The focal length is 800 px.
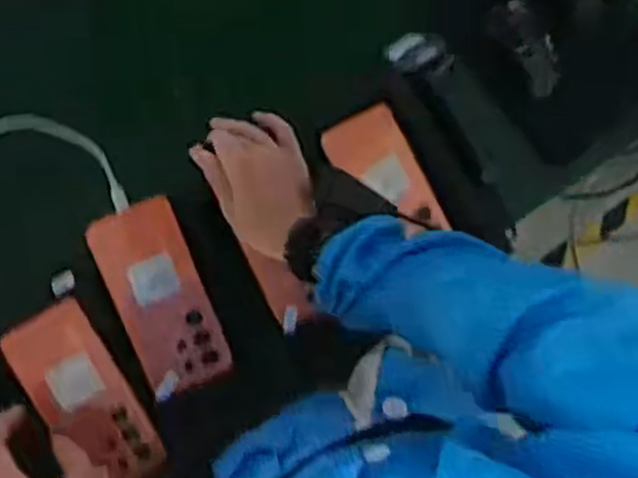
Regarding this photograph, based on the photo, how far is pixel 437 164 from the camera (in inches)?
31.05

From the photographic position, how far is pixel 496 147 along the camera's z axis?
860 millimetres

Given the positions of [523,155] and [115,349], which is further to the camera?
[523,155]

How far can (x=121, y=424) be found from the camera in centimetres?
72.4

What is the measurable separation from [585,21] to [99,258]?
0.58 m

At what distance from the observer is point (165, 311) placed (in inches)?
28.71

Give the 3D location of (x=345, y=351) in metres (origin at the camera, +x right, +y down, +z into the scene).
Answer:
(0.024, 0.102, 0.737)

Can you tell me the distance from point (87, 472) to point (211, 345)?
6.50 inches

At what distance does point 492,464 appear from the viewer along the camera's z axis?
40.5 centimetres

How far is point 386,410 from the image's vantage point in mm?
649

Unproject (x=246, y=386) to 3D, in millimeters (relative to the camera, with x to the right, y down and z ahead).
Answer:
(-66, 134, 740)

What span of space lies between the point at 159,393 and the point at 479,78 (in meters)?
0.48

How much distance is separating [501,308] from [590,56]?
50.1cm

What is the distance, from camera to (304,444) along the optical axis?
2.053 ft

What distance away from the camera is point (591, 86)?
877 mm

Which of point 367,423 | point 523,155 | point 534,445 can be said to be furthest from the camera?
point 523,155

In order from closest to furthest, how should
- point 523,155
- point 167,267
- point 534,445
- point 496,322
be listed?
point 534,445, point 496,322, point 167,267, point 523,155

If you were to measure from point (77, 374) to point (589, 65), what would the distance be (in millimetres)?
625

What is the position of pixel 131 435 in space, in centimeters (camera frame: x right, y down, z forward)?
(-16.8, 17.5, 72.5)

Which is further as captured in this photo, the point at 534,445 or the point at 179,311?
the point at 179,311

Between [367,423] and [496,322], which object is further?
[367,423]

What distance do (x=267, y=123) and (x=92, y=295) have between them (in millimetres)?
224

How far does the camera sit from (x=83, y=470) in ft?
2.02
